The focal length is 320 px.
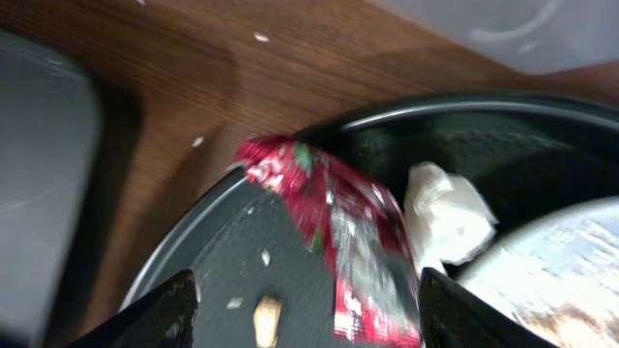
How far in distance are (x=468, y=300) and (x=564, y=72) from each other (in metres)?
0.145

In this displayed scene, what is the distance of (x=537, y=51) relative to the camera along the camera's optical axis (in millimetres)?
152

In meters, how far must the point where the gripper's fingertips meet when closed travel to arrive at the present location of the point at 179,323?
0.037

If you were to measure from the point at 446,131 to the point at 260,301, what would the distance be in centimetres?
13.0

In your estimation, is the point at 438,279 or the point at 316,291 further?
the point at 316,291

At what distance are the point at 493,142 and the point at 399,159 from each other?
0.046m

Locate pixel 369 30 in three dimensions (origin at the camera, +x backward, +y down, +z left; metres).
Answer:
(-0.156, -0.072, -0.030)

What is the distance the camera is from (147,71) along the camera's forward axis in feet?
0.540

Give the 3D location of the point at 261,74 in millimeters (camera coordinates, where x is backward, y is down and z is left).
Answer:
(-162, -51, 25)

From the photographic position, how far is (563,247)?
154mm

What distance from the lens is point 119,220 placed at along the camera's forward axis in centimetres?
17.3

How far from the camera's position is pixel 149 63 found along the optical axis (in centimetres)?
16.4

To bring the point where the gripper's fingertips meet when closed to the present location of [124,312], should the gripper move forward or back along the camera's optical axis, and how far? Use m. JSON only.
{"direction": "back", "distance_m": 0.028}

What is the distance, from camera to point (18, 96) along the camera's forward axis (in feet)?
0.546

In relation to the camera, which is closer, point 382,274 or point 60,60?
point 382,274

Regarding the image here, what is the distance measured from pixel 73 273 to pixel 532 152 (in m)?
0.254

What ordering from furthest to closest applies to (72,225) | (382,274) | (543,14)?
1. (72,225)
2. (543,14)
3. (382,274)

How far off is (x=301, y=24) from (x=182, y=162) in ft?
0.312

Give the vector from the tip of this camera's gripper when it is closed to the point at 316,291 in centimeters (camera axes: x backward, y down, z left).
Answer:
(-7.2, 2.9, -0.4)

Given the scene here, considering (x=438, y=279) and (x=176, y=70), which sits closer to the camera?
(x=438, y=279)

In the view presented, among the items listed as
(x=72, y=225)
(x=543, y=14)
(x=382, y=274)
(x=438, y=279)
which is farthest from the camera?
(x=72, y=225)

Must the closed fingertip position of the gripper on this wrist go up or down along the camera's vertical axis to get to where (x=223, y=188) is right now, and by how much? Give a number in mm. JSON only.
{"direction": "up", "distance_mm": 27}

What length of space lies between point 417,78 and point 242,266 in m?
0.133

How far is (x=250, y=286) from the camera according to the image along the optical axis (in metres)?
0.169

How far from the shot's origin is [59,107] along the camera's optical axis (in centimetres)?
16.6

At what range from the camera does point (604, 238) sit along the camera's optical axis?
0.152 m

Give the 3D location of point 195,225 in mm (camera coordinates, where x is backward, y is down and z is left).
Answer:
(-155, 25, 57)
